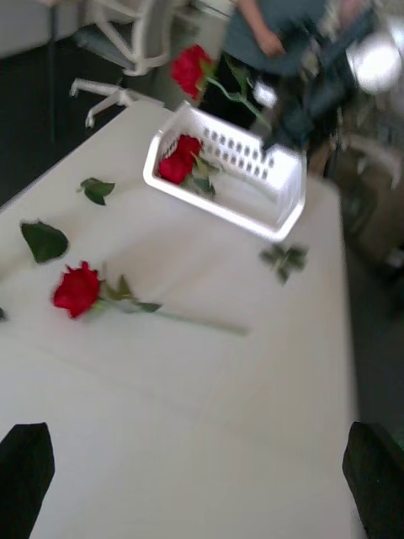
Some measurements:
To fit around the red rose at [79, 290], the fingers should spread 0.06 m.
